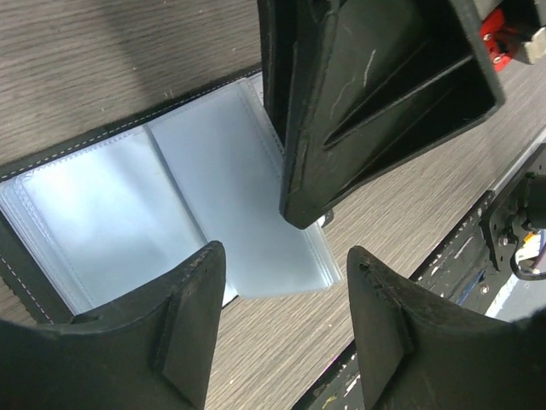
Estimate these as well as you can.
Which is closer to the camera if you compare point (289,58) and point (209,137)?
Point (289,58) is the nearer one.
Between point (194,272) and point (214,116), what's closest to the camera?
Point (194,272), it seems.
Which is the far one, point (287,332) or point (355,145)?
Looks like point (287,332).
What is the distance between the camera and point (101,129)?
Roughly 15.5 centimetres.
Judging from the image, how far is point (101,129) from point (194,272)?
8.4 centimetres or so.
